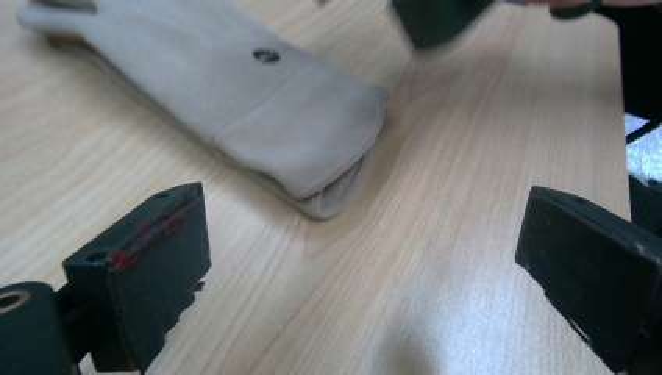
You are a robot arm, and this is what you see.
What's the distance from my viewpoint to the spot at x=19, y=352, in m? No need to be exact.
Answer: 0.05 m
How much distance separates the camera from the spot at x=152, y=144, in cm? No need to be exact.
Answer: 17 cm
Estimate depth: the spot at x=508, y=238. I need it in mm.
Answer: 153 mm
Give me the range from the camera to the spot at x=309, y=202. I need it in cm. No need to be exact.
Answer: 15 cm
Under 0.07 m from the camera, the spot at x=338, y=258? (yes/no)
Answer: No
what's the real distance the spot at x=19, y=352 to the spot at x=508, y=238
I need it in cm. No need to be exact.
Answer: 16 cm
